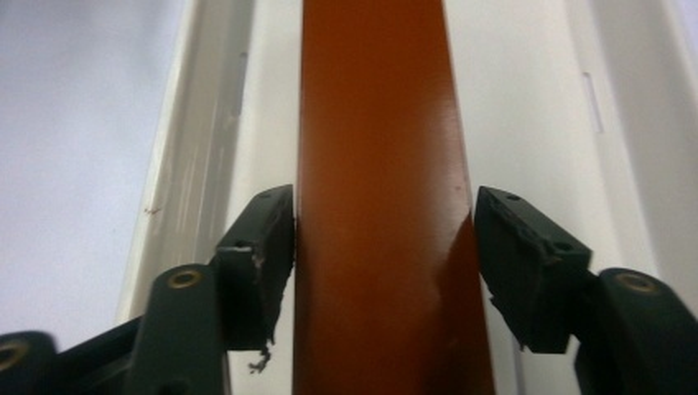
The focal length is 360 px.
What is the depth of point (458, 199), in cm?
8.5
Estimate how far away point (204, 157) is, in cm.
14.5
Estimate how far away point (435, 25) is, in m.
0.100
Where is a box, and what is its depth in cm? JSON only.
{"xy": [379, 99], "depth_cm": 9.2}
